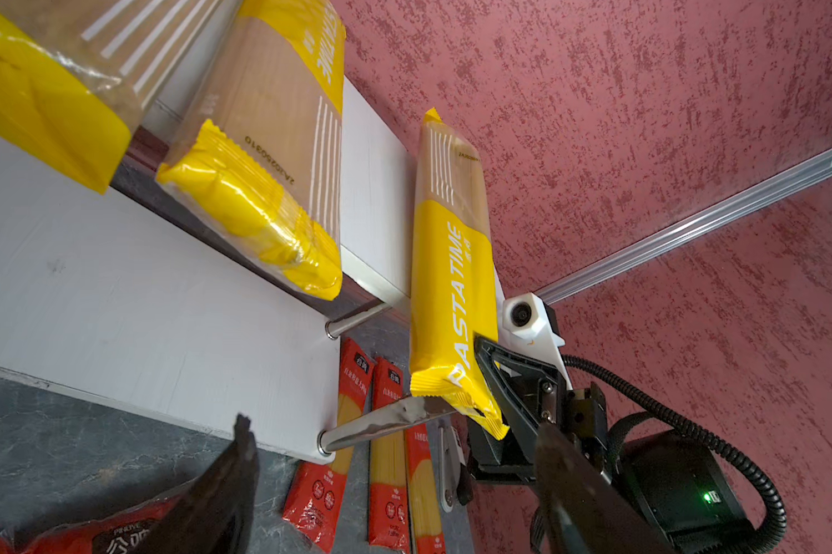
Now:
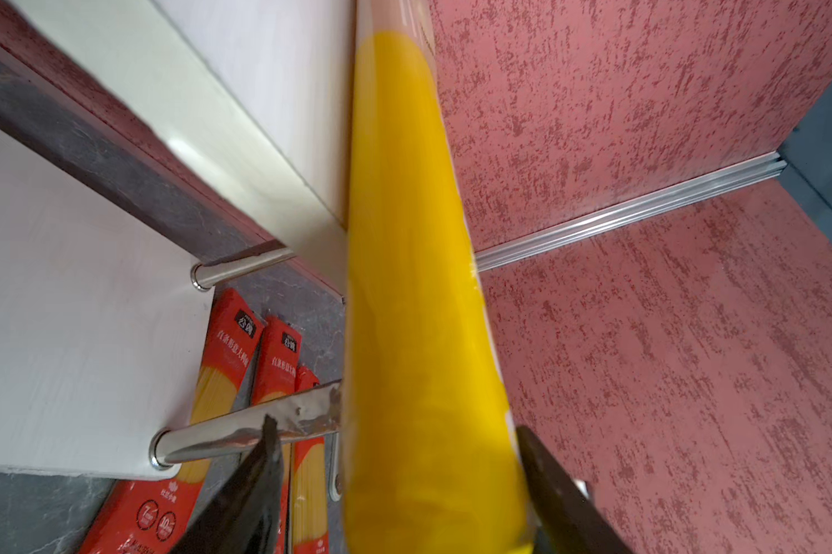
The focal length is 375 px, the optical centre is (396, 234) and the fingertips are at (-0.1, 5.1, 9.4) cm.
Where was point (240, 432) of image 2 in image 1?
[370, 427]
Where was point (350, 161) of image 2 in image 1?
[407, 270]
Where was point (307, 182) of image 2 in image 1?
[392, 283]
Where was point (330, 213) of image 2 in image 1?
[404, 294]
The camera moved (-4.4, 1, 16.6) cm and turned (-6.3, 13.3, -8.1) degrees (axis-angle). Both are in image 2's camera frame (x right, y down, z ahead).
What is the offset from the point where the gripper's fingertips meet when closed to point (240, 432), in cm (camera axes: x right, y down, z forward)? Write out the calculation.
Same point in image 1: (370, 427)
Lens distortion: small, but non-square pixels can throw off triangulation
Estimated depth ≈ 30.0 cm
Right of the camera ≈ -12.5 cm
Down from the camera ≈ 14.8 cm
Offset = (right, down, depth) − fingertips = (-12.5, 14.8, 30.0) − (-0.1, 5.1, 9.4) = (-12.4, 9.7, 20.6) cm
If I closed now, would that point be between the fingertips? no
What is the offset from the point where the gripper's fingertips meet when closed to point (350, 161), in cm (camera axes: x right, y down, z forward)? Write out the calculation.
Same point in image 1: (407, 270)
Lens distortion: small, but non-square pixels can throw off triangulation
Estimated depth ≈ 10.5 cm
Right of the camera = (x − centre x) × depth / focal length = (350 − 396) × 10.5 / 375 = -1.3 cm
Down from the camera = (y − centre y) × depth / focal length = (161 − 234) × 10.5 / 375 = -2.0 cm
Offset = (right, down, depth) − fingertips = (-1.3, -2.0, 10.5) − (-0.1, 5.1, 9.4) = (-1.2, -7.1, 1.1) cm
If I closed now, would that point be between the fingertips? no
